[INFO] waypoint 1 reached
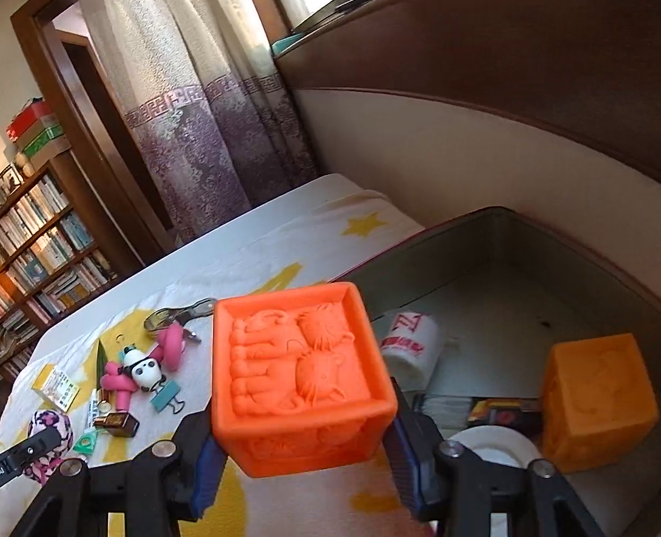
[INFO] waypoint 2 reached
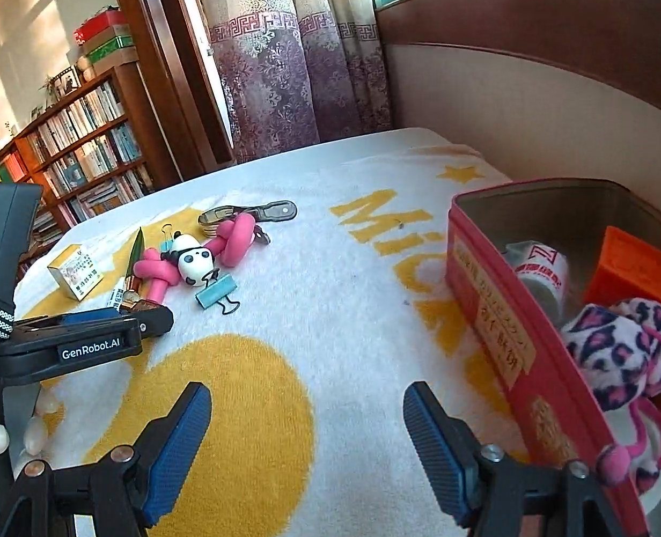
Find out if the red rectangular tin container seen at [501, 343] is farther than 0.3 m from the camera No
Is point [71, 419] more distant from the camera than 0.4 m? No
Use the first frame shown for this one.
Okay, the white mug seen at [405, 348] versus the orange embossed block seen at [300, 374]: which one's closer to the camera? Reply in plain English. The orange embossed block is closer to the camera.
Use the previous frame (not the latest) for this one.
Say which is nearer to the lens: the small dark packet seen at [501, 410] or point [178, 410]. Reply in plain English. The small dark packet seen at [501, 410] sits closer.
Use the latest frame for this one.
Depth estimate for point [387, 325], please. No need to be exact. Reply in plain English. Somewhere near 0.20 m.
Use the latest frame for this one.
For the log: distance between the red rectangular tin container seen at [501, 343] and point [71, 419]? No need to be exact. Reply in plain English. The distance is about 0.29 m.
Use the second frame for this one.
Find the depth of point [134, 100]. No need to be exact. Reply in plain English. Roughly 1.25 m from the viewpoint.
